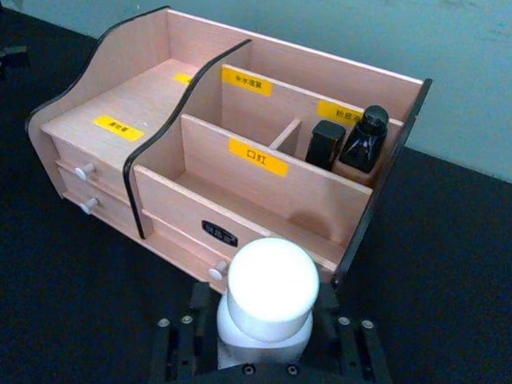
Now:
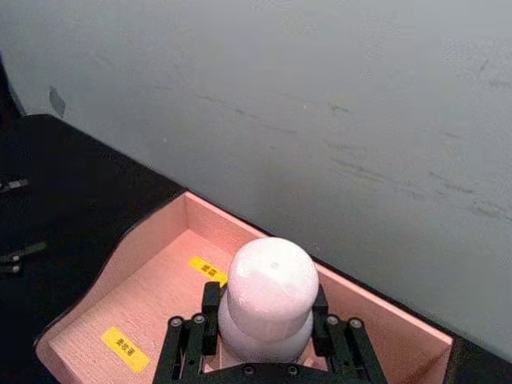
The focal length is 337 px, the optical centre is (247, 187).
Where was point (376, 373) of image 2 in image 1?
on the gripper
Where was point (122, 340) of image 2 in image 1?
[114, 123]
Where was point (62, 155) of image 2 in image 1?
[27, 38]
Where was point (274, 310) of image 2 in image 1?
moved
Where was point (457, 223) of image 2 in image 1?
[426, 24]
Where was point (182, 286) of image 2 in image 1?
[169, 91]
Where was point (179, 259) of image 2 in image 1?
[164, 76]
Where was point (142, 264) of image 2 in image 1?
[128, 78]
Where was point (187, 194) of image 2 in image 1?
[168, 10]
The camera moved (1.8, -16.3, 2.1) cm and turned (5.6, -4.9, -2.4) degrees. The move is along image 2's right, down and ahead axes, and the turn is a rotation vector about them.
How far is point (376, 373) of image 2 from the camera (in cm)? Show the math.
Match in image 1: it moves with the camera, so can't triangulate
Depth ≈ 11.1 cm
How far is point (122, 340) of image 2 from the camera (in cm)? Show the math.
Match in image 1: (114, 123)
Lens distortion: small
Without the rotation = (114, 123) rotated by (-5.6, 4.9, 2.4) degrees = (150, 153)
Disparity in y = 153 - 340 = -187 px
Pixels from centre = 153 - 187 = -34 px
Depth = (focal length × move down - pixels from centre × move ahead) / disparity = (337 × (-16.3) - (-34) × 2.1) / (-187) = (-5493.1 - (-71.4)) / (-187) = -5421.7 / (-187) = 29.0 cm
